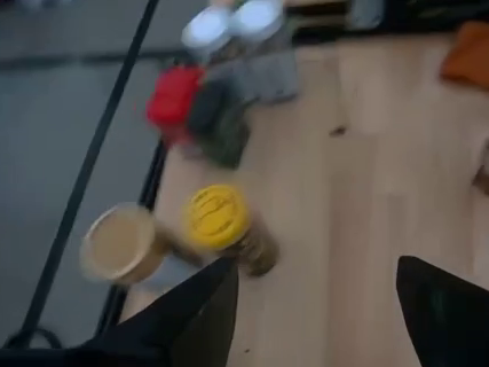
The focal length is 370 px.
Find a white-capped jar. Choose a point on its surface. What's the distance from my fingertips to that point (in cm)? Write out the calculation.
Where the fingertips would meet: at (319, 275), depth ≈ 11.0 cm
White-capped jar: at (261, 26), depth ≈ 33.8 cm
Ahead = object depth - fingertip depth = 33.8 - 11.0 = 22.8 cm
Right of the fingertips ≈ -3.2 cm
Down from the fingertips ≈ -18.6 cm
Distance = sqrt(ahead^2 + right^2 + down^2) = sqrt(22.8^2 + (-3.2)^2 + (-18.6)^2) = 29.6 cm
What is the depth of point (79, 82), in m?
2.031
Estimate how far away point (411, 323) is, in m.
0.097
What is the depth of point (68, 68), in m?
2.107
